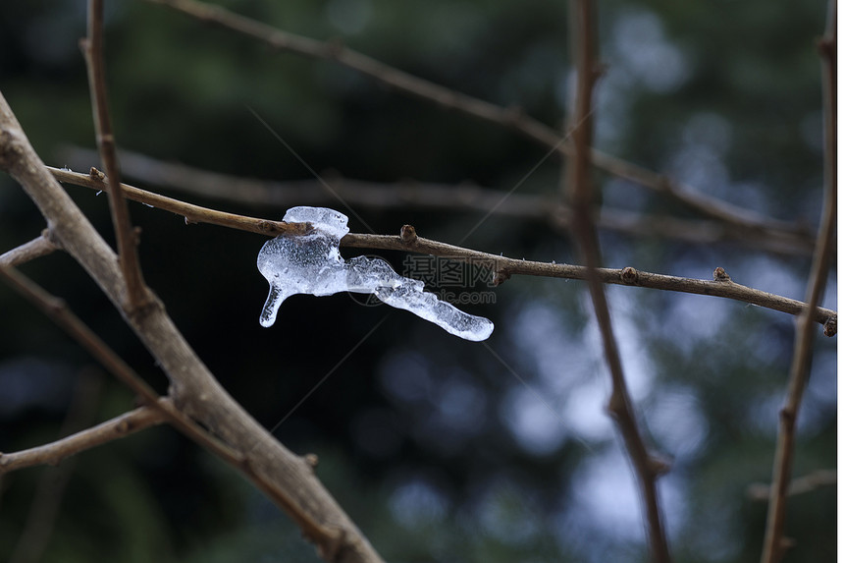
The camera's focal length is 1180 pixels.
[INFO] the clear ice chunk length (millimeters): 74
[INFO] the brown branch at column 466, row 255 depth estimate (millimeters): 285
